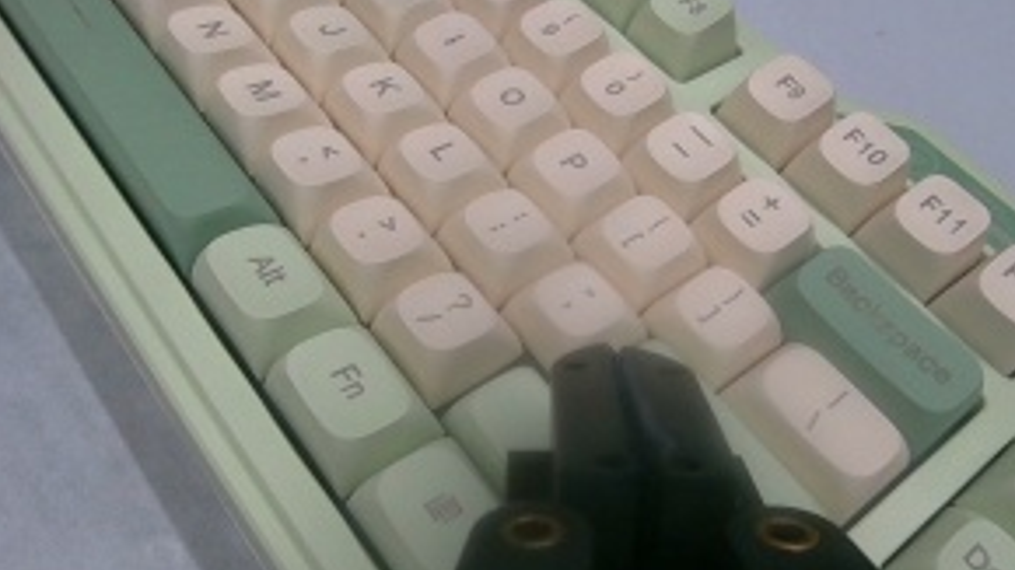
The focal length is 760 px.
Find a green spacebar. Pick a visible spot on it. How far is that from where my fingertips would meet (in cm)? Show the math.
Where the fingertips would meet: at (611, 435), depth ≈ 11.2 cm
Green spacebar: at (194, 197), depth ≈ 12.1 cm
Ahead = object depth − fingertip depth = 12.1 − 11.2 = 0.9 cm
Right of the fingertips ≈ -6.6 cm
Down from the fingertips ≈ -3.8 cm
Total distance = √(ahead² + right² + down²) = √(0.9² + (-6.6)² + (-3.8)²) = 7.7 cm
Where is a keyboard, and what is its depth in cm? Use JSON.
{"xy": [400, 180], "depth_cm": 13.2}
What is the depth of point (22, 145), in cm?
13.2
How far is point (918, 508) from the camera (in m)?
0.117
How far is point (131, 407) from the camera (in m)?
0.131
